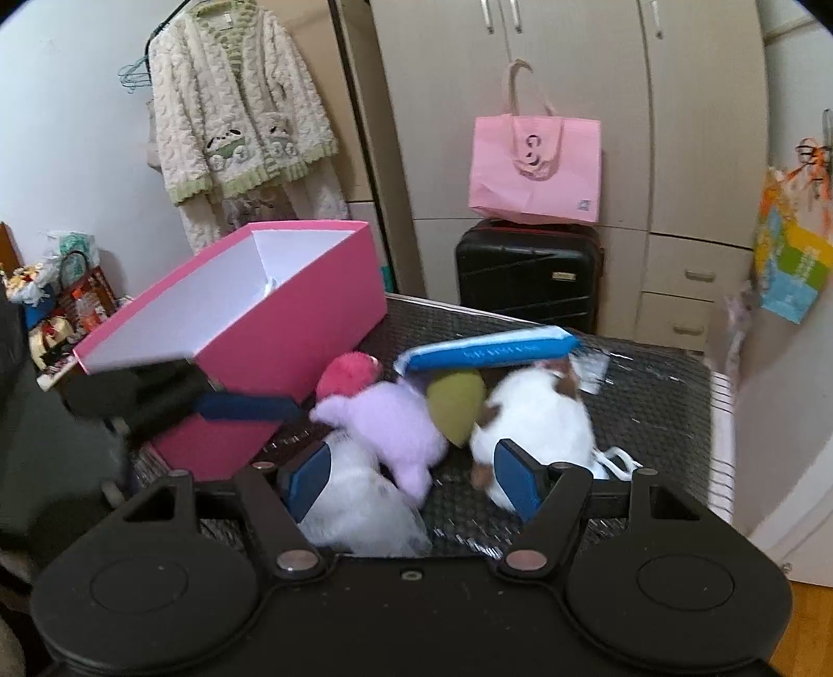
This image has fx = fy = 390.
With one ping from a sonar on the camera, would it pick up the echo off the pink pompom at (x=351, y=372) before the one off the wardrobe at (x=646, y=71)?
yes

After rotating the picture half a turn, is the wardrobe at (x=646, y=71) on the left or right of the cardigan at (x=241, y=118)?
left

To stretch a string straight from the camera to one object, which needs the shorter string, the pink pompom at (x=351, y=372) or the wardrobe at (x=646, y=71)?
the pink pompom

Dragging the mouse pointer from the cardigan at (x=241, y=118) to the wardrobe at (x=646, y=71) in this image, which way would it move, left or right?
right

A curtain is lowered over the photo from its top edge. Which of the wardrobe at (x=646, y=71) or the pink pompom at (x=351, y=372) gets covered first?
the wardrobe

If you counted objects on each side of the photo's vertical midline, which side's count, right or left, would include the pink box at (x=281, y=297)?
left

